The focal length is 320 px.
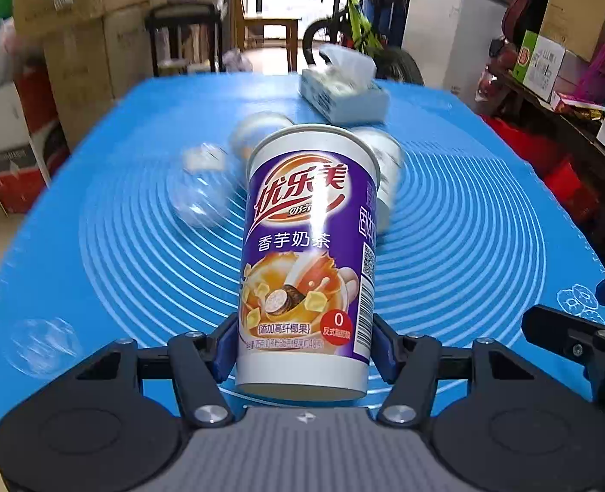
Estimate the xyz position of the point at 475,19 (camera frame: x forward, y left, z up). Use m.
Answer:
(0.979, -0.744, 0.976)

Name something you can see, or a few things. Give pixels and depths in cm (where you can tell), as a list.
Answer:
- blue mat (478, 229): 29.1 cm
- clear plastic cup (201, 190)
- purple milk-tea cup (308, 259): 11.5 cm

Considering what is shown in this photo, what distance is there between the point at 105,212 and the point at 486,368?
1.066ft

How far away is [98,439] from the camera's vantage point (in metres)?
0.04

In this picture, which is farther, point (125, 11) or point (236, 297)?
point (125, 11)

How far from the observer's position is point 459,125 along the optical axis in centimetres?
47.8

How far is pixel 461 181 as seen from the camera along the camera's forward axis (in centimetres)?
35.1

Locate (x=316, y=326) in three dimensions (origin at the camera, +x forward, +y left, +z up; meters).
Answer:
(0.107, -0.005, -0.027)

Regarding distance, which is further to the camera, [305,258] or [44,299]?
[44,299]

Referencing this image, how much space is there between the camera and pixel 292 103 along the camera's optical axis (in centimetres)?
47.0

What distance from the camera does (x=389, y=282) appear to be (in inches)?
9.47

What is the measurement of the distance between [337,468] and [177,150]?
382mm

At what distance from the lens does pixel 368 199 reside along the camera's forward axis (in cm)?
13.6

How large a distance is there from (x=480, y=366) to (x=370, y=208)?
8.1 cm

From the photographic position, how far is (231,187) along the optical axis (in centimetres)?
25.5

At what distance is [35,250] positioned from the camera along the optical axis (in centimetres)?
23.3

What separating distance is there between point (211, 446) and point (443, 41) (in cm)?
163.5

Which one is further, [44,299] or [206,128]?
[206,128]
